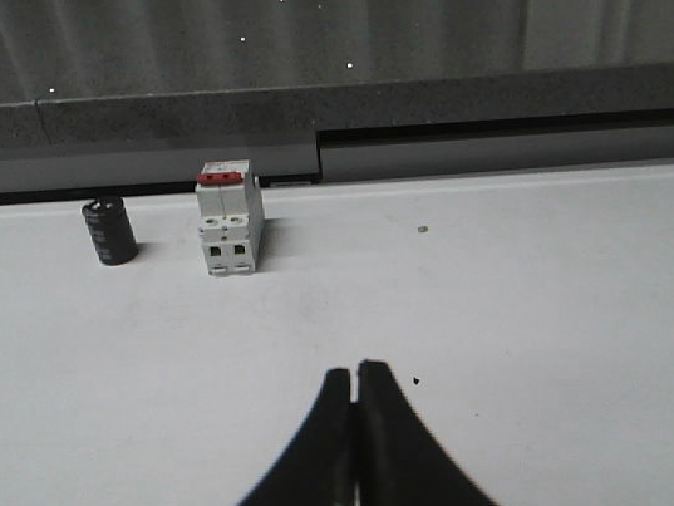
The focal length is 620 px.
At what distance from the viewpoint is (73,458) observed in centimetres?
33.4

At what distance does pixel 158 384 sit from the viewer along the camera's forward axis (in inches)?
14.78

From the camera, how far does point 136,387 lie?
37.5cm

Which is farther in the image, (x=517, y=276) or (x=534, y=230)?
(x=534, y=230)

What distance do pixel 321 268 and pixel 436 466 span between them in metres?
0.387

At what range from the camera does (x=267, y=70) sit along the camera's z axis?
55.9 cm

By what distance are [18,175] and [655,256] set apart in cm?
54.8

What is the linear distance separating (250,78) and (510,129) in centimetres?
24.0

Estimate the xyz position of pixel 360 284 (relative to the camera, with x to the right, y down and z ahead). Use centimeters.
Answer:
(1.7, 2.2, 44.2)

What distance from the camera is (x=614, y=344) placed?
371 millimetres

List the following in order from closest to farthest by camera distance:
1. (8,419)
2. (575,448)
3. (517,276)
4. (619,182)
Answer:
(575,448), (8,419), (517,276), (619,182)

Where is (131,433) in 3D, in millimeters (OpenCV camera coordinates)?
(-112, 99, 345)

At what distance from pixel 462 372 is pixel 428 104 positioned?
252mm

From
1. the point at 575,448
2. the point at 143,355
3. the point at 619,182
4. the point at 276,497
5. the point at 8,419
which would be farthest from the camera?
the point at 619,182

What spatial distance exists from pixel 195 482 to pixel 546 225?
323mm

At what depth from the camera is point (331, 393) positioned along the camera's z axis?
101mm

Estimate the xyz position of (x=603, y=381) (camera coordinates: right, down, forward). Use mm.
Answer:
(150, 72, 348)

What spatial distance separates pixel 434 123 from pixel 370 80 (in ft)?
0.277

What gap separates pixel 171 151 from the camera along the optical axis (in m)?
0.557

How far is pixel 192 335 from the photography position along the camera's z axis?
41.1cm

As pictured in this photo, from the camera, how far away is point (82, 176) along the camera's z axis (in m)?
0.580

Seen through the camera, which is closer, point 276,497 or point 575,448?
point 276,497

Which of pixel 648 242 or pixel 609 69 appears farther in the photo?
pixel 609 69
